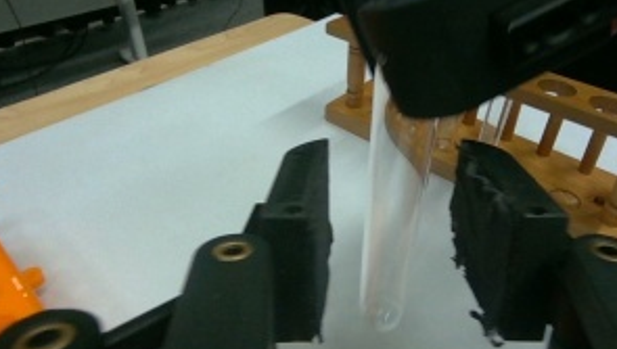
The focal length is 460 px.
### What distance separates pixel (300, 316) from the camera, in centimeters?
8.2 cm, roughly.

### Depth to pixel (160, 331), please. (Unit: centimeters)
I'd estimate 7.2 cm.

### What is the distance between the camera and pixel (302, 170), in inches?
It's roughly 3.7 in from the lens.

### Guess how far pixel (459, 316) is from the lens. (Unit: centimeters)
The depth is 23.6 cm.

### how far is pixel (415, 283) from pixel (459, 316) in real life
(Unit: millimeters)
roughly 30 mm

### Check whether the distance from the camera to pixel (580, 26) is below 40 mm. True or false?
False.

